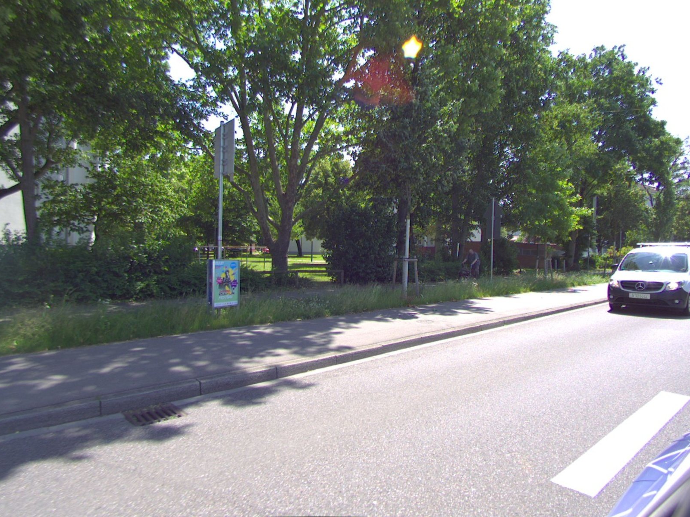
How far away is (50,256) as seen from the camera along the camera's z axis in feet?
34.6

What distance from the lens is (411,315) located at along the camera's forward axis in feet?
31.3

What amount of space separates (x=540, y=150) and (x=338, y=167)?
2112 cm

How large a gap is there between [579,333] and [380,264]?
31.7ft

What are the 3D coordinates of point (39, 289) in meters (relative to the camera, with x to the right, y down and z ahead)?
(-6.78, 0.66, 9.09)

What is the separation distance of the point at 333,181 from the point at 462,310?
33.8 meters

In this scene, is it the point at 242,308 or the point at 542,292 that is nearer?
the point at 242,308

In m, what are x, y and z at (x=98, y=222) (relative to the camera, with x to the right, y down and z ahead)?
(-14.36, -1.99, 24.01)

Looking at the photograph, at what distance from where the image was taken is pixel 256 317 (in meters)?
8.11

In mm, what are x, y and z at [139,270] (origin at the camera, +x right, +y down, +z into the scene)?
(-5439, 320, 10984)

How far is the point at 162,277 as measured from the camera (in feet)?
36.8

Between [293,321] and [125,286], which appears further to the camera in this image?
[125,286]

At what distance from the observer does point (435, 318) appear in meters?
9.18

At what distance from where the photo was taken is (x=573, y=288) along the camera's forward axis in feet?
57.0

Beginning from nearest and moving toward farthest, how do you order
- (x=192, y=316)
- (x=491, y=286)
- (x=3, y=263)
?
(x=192, y=316)
(x=3, y=263)
(x=491, y=286)

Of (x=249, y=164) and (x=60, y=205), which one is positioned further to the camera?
(x=60, y=205)

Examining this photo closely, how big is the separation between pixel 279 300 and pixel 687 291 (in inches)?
395

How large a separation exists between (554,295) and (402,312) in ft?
24.2

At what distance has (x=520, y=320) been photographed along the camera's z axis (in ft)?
32.7

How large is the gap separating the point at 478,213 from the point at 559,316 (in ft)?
42.1

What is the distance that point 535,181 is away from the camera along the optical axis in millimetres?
20062

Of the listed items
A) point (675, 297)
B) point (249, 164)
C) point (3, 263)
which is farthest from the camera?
point (249, 164)

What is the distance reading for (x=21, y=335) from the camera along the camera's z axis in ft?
19.0
